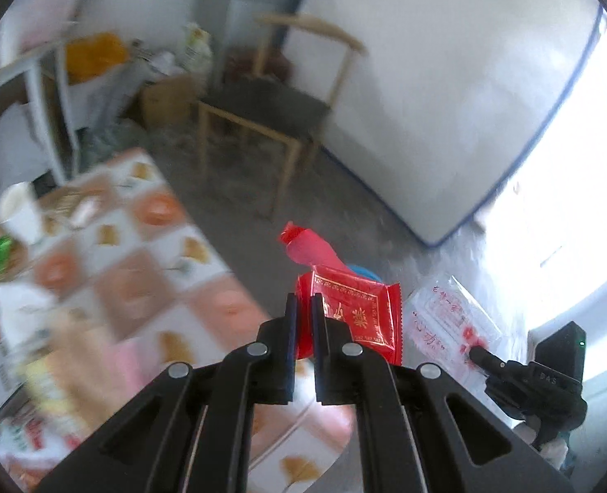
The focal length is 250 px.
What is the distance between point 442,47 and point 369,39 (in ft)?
1.205

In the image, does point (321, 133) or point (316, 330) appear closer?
point (316, 330)

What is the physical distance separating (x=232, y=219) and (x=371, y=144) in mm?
763

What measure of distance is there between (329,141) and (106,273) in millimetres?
1306

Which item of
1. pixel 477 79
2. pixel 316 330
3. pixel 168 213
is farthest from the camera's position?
pixel 477 79

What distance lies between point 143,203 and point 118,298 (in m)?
0.163

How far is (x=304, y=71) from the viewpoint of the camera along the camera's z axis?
1239mm

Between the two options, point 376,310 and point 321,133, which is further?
point 321,133

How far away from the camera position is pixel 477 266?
49.31 inches

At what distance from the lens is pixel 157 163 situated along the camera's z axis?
40.31 inches

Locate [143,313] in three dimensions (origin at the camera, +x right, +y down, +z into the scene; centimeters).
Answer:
(-19.4, 8.2, 25.5)

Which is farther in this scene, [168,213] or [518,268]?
[518,268]

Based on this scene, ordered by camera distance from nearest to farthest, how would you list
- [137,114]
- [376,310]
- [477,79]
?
[376,310], [477,79], [137,114]

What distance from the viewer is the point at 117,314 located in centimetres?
24.2

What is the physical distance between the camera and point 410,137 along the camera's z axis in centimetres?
100.0

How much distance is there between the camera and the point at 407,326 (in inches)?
8.21

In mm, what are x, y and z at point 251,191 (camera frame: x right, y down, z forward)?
(-230, -239, 1080)

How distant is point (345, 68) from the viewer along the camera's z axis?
74.5 cm

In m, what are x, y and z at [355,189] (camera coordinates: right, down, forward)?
(0.275, -0.299, 1.287)

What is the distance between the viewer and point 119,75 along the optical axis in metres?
0.781

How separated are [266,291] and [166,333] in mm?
592

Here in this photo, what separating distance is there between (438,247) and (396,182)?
1.282 ft

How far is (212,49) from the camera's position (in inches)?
45.01
